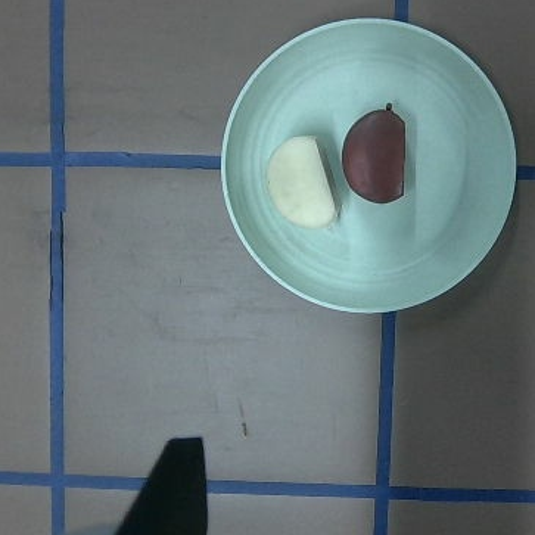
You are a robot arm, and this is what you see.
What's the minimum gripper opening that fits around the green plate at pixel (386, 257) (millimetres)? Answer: around 200 millimetres
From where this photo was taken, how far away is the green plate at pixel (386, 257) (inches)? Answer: around 19.3 inches
